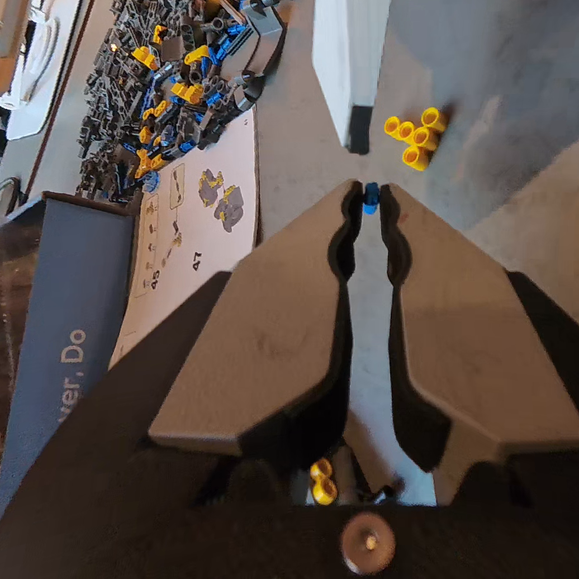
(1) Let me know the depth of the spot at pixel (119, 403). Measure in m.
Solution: 0.078 metres, roughly.
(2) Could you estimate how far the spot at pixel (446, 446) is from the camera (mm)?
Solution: I'd estimate 69 millimetres.
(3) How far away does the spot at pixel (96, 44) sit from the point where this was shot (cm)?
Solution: 47.9 centimetres from the camera.
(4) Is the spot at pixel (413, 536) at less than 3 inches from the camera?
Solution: Yes
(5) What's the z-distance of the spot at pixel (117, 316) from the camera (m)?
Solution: I'd estimate 0.330 metres.
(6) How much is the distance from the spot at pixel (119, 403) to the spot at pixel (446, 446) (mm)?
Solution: Best guess: 50 millimetres.
